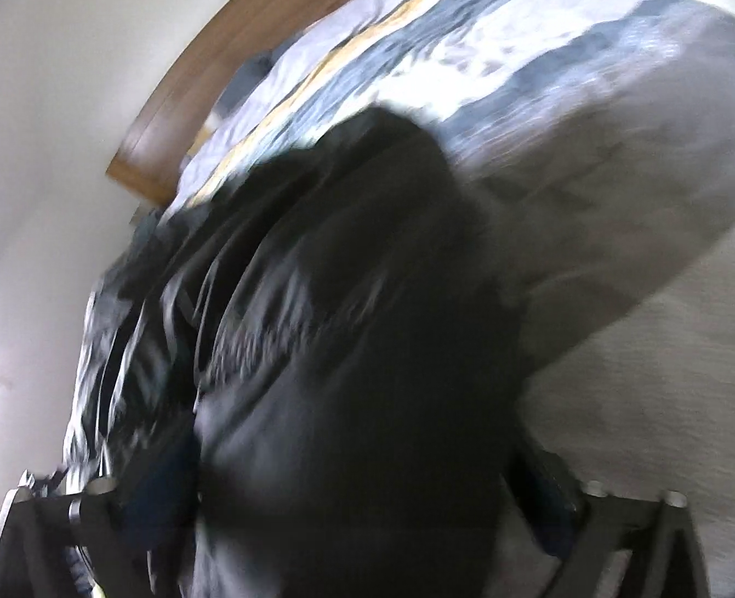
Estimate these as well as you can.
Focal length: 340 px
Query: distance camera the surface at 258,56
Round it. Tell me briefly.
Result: 120cm, roughly.
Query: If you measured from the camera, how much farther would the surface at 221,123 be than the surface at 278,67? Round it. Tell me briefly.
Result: About 19cm further away.
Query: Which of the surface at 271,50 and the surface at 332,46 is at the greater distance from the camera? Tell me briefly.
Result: The surface at 271,50 lies farther out.
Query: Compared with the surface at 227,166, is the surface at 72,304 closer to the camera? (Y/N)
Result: N
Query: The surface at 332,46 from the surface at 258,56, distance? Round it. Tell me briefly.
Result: That's roughly 49cm.
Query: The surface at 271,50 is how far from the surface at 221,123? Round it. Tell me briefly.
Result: 42cm or so.
